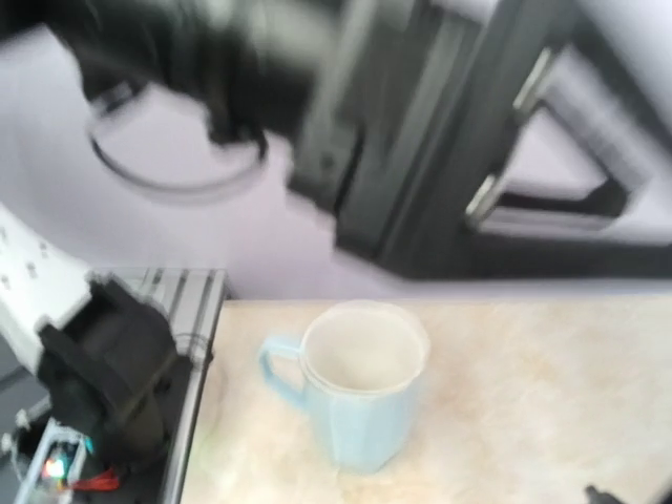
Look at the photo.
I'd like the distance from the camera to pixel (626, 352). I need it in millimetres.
479 millimetres.
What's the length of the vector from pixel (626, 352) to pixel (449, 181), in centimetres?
48.3 centimetres.
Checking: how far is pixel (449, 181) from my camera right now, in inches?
3.6 inches.
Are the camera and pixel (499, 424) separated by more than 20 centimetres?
Yes.
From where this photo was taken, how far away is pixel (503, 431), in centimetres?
41.8 centimetres.
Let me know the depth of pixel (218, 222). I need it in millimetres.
547 millimetres.
